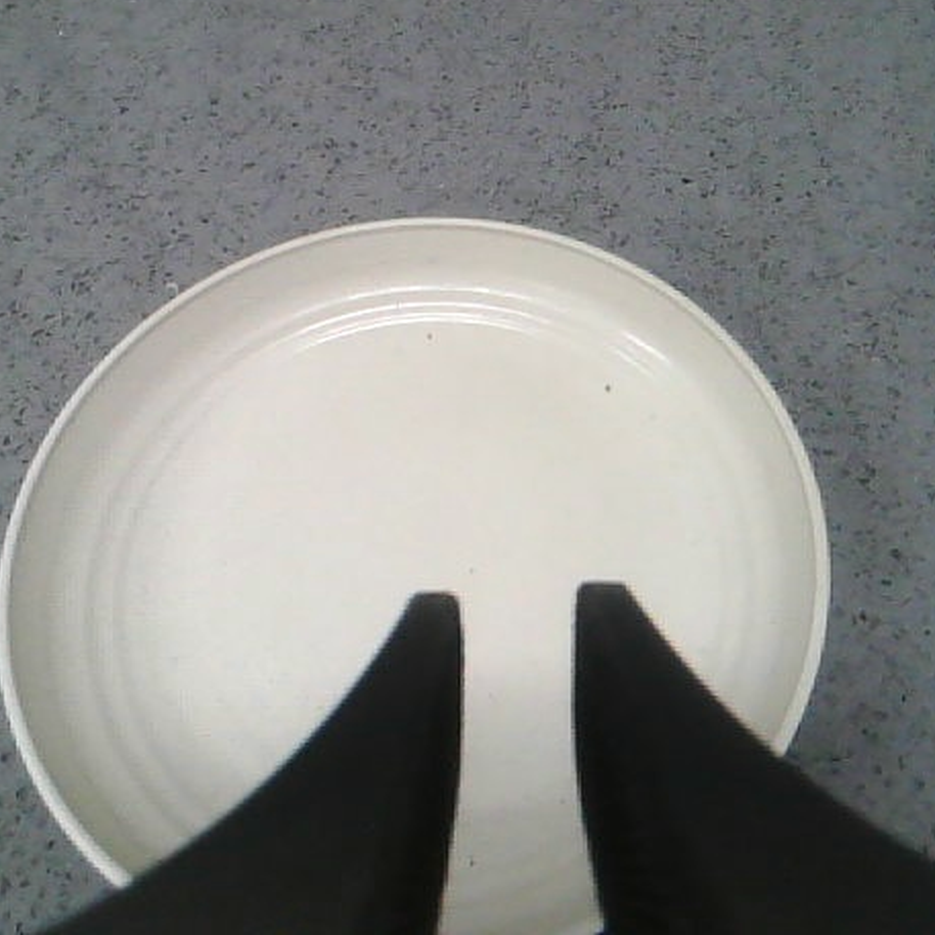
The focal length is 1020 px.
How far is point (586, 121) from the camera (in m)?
0.37
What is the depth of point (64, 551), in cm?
25.7
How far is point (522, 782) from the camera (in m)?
0.24
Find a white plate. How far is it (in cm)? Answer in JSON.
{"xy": [385, 412], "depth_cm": 29.5}
